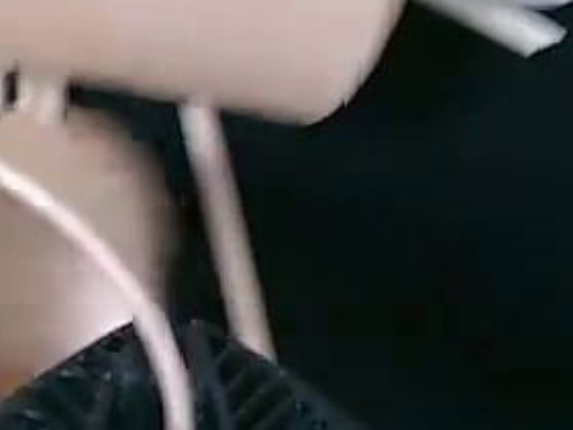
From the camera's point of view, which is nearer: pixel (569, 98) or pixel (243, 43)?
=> pixel (243, 43)
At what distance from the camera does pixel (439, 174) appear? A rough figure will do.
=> 22 cm
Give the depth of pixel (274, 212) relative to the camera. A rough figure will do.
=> 22 cm
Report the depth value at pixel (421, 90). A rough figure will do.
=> 22 cm
